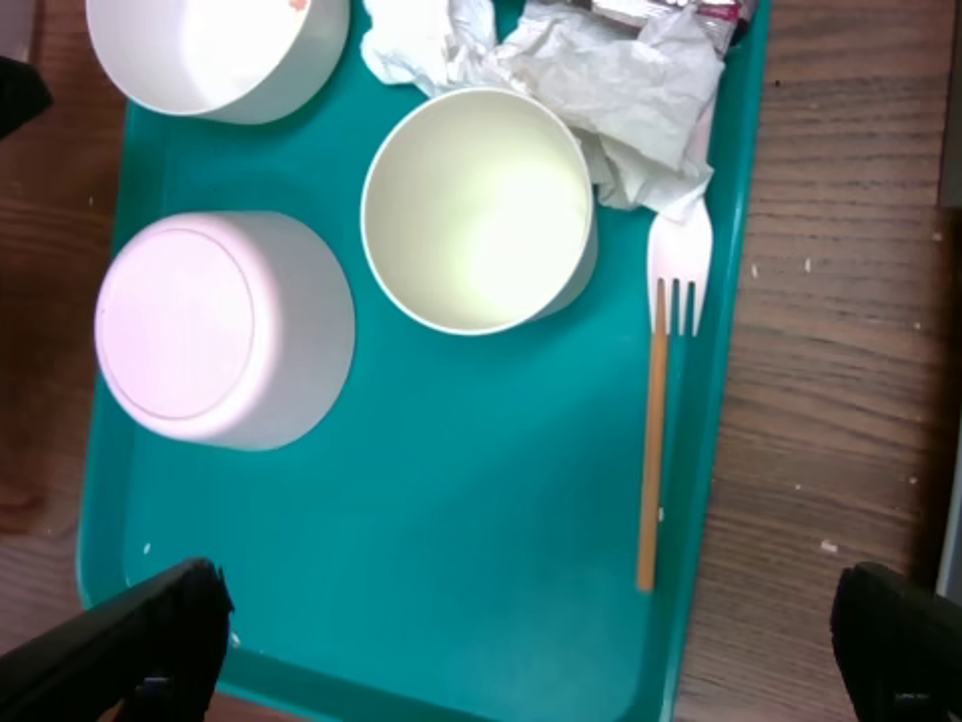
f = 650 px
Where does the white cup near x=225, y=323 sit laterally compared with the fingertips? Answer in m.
0.126m left
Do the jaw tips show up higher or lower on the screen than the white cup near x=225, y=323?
lower
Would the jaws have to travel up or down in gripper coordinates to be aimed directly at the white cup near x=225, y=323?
down
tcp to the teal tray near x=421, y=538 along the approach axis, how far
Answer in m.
about 0.164m
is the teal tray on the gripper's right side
no
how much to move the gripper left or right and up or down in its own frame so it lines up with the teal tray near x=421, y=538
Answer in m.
0.050m left, then 0.127m down
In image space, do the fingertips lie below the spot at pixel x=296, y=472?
yes
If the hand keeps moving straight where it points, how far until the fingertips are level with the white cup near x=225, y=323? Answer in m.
about 0.176m
